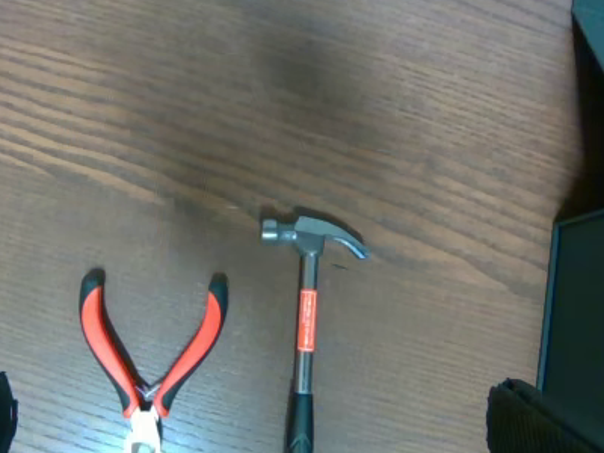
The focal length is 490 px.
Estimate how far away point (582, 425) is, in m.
0.073
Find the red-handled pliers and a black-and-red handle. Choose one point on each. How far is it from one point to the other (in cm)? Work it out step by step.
Red-handled pliers: pixel (145, 399), depth ≈ 27.6 cm
Black-and-red handle: pixel (201, 343), depth ≈ 28.0 cm
Offset across the image ≈ 4.4 cm
Depth offset = 28.0 − 27.6 = 0.4 cm
Total distance = √(offset across the image² + depth offset²) = √(4.4² + 0.4²) = 4.4 cm
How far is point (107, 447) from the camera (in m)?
0.274
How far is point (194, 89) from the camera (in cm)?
31.7
